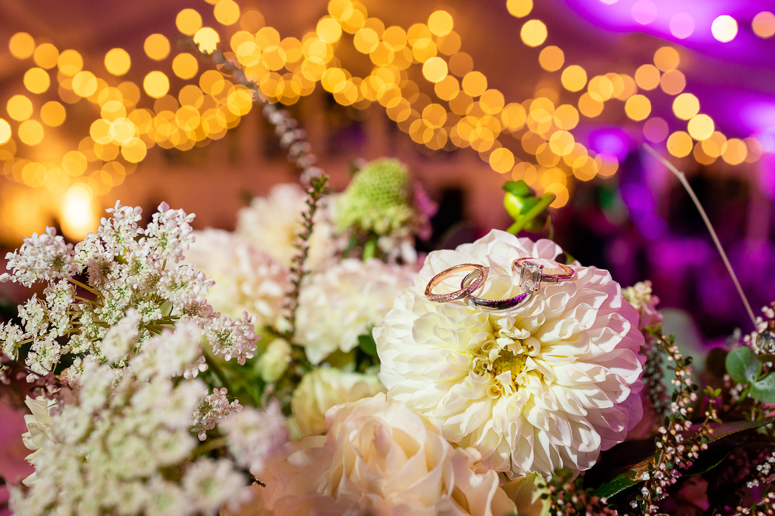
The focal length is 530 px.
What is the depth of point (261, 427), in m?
0.107
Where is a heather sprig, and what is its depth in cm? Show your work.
Pixel: (675, 431)
Opposite edges: (655, 513), (689, 356)
Span in pixels = √((689 − 655)² + (513 − 356)²) = 161 px
True span ≈ 4.7 cm
Depth = focal length × true span / span in pixels = 530 × 4.7 / 161 = 15.5 cm
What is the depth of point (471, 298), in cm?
15.6
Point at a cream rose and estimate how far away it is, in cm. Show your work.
Pixel: (381, 468)
Opposite edges: (253, 472), (497, 475)
Span in pixels = √((497 − 253)² + (475 − 472)²) = 244 px
True span ≈ 6.8 cm
Depth = focal length × true span / span in pixels = 530 × 6.8 / 244 = 14.8 cm
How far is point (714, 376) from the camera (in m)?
0.220
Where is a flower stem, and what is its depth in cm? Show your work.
Pixel: (707, 224)
Opposite edges: (646, 143), (755, 329)
Span in pixels = √((755 − 646)² + (329 − 143)²) = 216 px
True span ≈ 8.2 cm
Depth = focal length × true span / span in pixels = 530 × 8.2 / 216 = 20.1 cm
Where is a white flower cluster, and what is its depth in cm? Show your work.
Pixel: (347, 303)
Opposite edges: (298, 342), (407, 265)
Span in pixels = √((407 − 298)² + (342 − 265)²) = 133 px
True span ≈ 5.9 cm
Depth = focal length × true span / span in pixels = 530 × 5.9 / 133 = 23.5 cm
